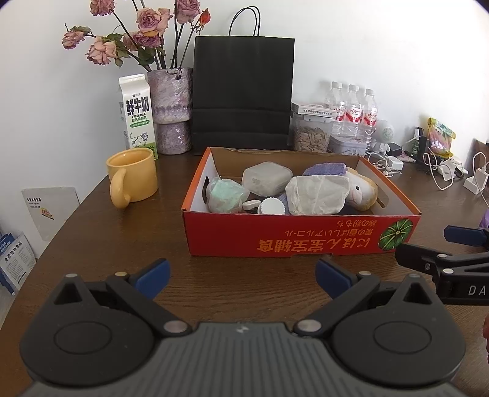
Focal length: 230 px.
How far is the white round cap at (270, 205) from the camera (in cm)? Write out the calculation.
Actual span ≈ 3.6 cm
Endpoints: (259, 205), (284, 206)
Apparent span = √((284 - 259)² + (206 - 205)²) = 25 px
Depth = focal length · actual span / apparent span = 230 · 3.6 / 25 = 33.1 cm
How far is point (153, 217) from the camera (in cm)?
35.8
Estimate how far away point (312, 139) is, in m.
0.59
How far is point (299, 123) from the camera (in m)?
0.57
